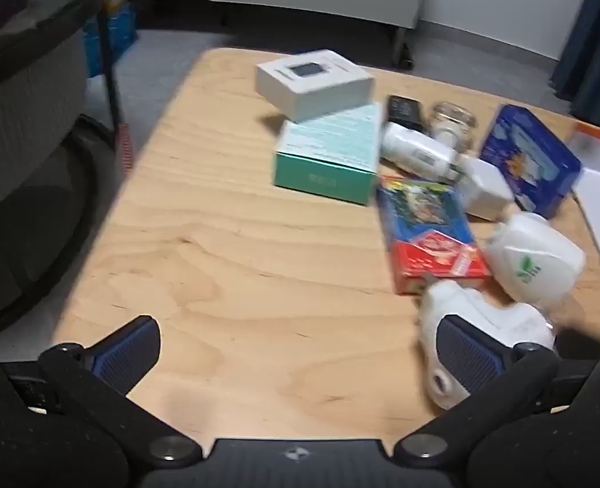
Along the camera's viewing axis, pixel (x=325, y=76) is 28 centimeters out.
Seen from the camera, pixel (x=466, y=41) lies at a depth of 161 centimeters.
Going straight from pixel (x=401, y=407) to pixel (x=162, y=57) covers 133 centimeters.
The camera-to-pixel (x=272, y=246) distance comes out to 26 centimeters.
